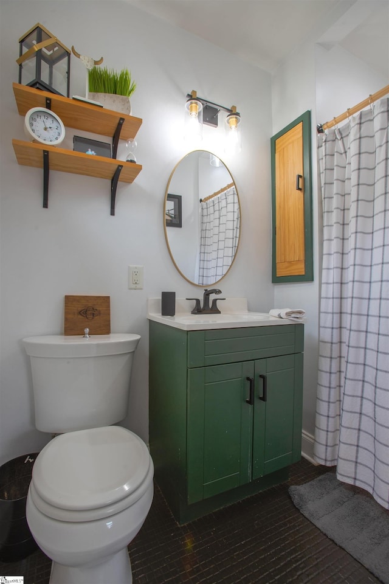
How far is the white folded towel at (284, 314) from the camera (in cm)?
135.7
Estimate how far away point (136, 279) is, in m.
1.491
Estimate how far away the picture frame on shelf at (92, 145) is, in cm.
133.7
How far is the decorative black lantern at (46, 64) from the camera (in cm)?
116.1
